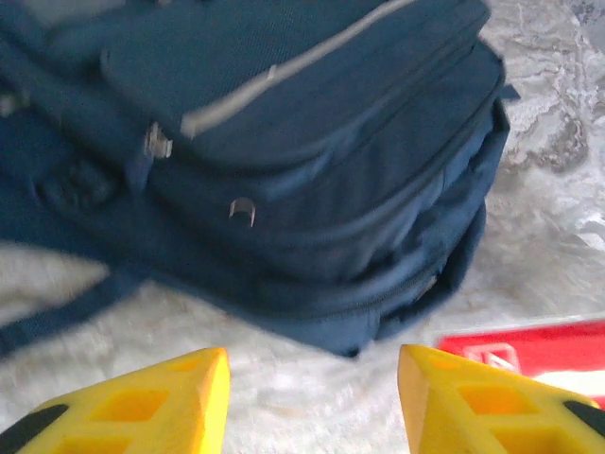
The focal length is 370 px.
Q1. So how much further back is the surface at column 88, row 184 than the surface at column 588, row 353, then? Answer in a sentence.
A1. My estimate is 5.5 cm.

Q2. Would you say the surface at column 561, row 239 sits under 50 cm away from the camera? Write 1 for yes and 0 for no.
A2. 1

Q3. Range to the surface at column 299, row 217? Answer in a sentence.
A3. Its depth is about 19.1 cm.

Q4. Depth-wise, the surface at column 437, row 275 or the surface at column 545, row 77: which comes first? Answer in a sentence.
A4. The surface at column 437, row 275 is closer.

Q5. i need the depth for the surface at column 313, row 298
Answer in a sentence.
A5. It's about 21.4 cm away.

